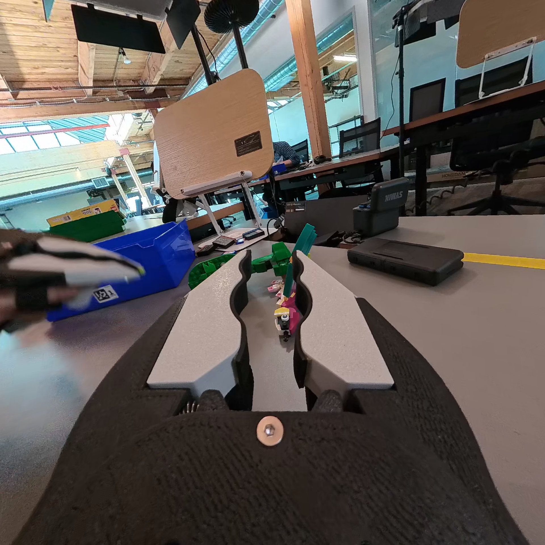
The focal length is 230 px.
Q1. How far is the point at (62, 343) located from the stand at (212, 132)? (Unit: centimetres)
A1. 54.3

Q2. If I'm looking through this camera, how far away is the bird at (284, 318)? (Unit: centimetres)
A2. 23.5

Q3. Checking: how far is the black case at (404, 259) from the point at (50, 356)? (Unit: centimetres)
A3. 50.6

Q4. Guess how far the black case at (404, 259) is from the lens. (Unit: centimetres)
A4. 27.8

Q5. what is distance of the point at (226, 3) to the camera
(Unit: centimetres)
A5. 152.4

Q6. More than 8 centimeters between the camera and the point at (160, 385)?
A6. No.

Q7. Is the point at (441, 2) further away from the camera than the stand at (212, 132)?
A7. Yes.

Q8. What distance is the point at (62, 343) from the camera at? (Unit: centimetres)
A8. 36.3

